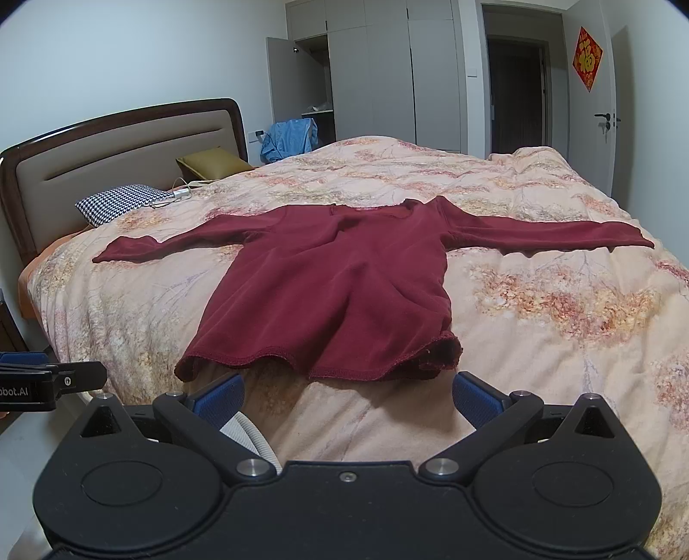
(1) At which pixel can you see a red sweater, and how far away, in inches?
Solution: x=339, y=284, 13.9 in
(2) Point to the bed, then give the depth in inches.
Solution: x=560, y=301, 13.2 in
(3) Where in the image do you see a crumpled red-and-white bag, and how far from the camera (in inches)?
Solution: Not in view
